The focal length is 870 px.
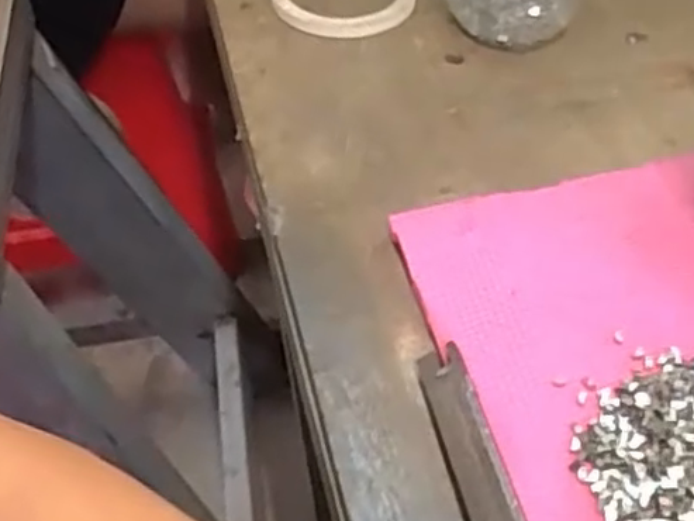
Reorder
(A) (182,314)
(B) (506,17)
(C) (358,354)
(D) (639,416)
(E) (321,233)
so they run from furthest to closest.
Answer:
(A) (182,314) > (B) (506,17) > (E) (321,233) > (C) (358,354) > (D) (639,416)

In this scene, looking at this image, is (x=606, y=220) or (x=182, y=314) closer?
(x=606, y=220)

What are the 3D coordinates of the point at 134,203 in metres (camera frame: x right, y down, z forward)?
(-0.205, -0.058, 0.920)

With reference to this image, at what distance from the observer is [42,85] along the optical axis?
0.78 m

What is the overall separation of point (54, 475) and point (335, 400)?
0.384ft

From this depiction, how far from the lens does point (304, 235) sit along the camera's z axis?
0.47 meters

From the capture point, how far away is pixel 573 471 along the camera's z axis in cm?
36.0

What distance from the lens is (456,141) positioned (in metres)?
0.51

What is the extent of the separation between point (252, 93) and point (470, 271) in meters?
0.19

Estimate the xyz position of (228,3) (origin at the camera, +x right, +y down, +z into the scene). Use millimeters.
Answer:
(-76, -172, 598)

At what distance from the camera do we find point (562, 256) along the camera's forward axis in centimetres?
43.0

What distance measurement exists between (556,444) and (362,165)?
0.21m

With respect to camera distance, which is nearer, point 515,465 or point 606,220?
point 515,465

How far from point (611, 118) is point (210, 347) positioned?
0.71 m

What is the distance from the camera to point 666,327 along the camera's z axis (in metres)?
0.40

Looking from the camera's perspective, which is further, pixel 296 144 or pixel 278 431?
pixel 278 431

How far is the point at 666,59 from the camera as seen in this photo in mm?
554

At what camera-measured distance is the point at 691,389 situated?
0.37 m

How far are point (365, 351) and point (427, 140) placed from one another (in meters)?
0.15

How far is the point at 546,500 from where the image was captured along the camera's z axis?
1.163 feet

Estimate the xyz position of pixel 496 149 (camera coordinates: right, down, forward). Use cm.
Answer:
(8.8, -6.4, 50.1)

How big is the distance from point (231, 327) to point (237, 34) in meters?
0.57

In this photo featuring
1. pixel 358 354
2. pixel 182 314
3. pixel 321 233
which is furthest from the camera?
pixel 182 314
